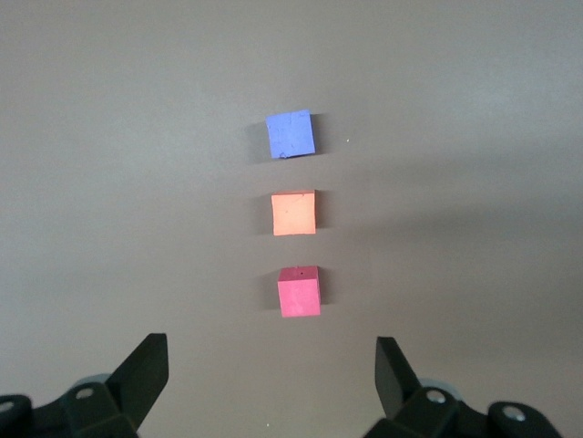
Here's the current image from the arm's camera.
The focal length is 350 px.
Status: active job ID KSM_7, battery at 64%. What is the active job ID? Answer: The active job ID is KSM_7.
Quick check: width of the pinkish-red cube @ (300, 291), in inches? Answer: 2.6 inches
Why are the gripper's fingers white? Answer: The gripper's fingers are actually black, not white.
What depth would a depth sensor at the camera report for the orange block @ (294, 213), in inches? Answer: 20.2 inches
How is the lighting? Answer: Soft and slightly dim, with faint shadows.
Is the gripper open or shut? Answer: The gripper is open, with its two fingers spread wide apart.
